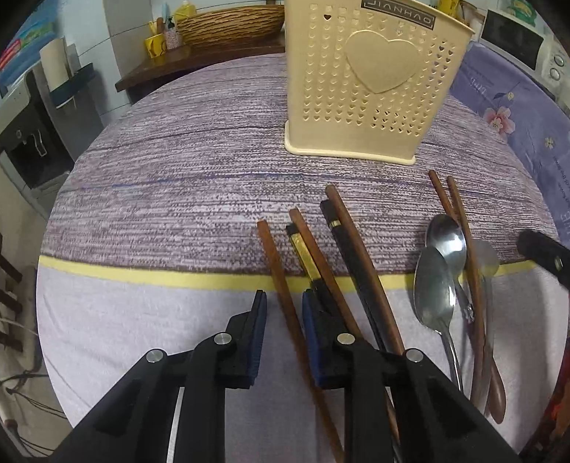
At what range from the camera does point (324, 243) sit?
14.9 centimetres

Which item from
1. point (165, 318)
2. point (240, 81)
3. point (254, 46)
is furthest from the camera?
point (254, 46)

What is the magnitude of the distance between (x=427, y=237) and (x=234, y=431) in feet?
0.567

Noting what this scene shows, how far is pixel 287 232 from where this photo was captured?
0.151m

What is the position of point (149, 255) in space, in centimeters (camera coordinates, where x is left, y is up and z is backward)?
(9.8, -1.7, -14.2)

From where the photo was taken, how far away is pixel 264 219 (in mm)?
159

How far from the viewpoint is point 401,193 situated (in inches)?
6.92

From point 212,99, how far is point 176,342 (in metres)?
0.297

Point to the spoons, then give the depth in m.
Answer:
[437,279], 0.115 m

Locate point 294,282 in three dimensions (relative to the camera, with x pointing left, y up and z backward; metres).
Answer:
(-0.006, -0.031, -0.135)

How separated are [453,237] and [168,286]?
0.656ft

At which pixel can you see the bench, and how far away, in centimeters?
(155, 324), 11.7 centimeters

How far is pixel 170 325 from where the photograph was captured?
11.7 cm

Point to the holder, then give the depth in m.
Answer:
[373,84], 0.131 m

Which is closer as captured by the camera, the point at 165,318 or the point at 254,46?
the point at 165,318

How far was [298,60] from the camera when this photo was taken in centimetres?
12.2

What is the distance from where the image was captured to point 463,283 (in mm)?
131

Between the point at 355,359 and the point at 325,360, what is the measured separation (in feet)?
0.036

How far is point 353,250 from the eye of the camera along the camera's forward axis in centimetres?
14.1

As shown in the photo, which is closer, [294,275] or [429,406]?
[429,406]

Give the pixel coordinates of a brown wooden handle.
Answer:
(498,393)
